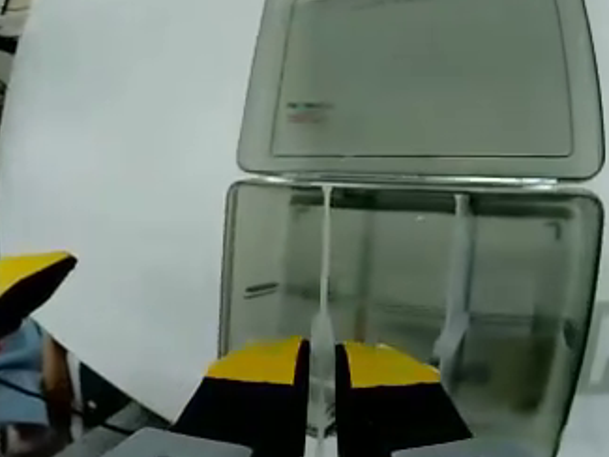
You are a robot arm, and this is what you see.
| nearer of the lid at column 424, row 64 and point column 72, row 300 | lid at column 424, row 64 |
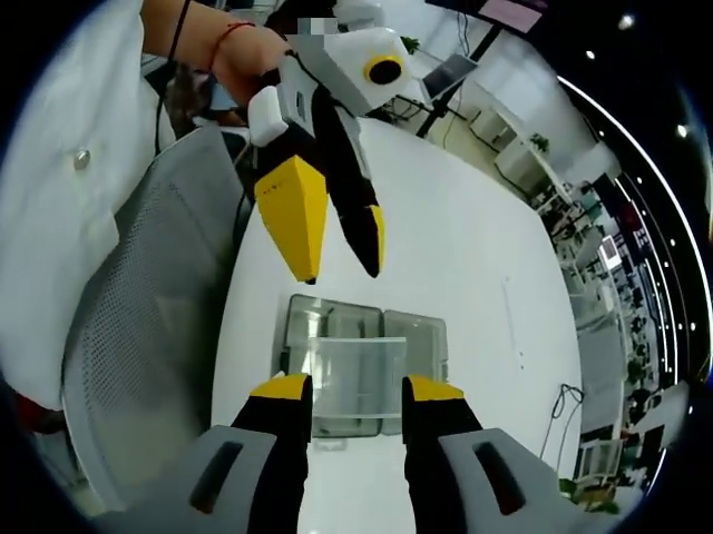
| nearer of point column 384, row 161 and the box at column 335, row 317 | box at column 335, row 317 |
